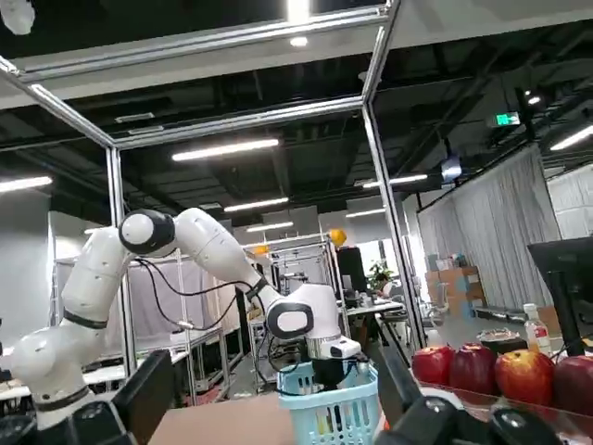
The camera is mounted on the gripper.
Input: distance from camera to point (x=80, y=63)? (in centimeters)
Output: It's roughly 104.6 cm from the lens.
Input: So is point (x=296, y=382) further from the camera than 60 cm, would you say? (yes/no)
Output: yes
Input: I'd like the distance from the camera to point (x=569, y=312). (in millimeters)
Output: 1029 mm or so.
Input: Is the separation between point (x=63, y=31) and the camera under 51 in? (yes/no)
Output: no
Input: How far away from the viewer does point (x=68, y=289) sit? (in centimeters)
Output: Point (x=68, y=289) sits about 80.0 cm away.
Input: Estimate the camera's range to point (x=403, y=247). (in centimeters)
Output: That's 146.7 cm.
